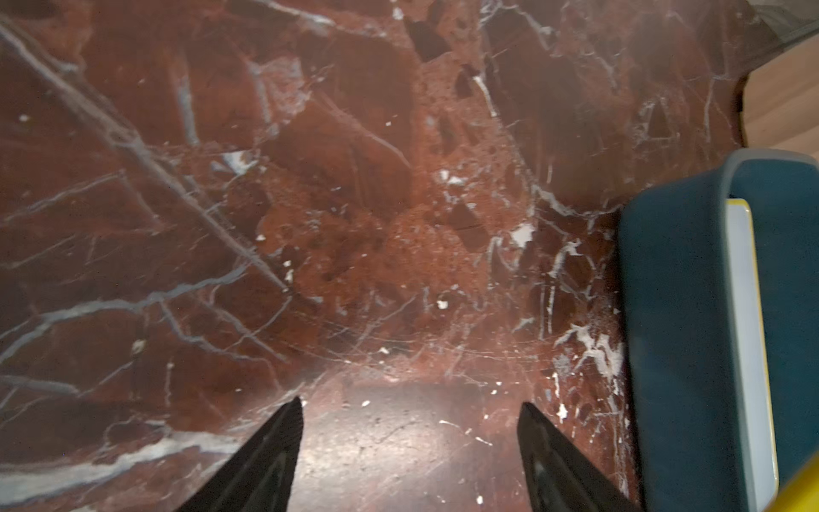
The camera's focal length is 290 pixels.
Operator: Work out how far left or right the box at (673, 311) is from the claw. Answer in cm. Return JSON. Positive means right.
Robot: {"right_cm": 18}
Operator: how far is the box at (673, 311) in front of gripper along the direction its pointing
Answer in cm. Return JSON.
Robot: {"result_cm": 10}
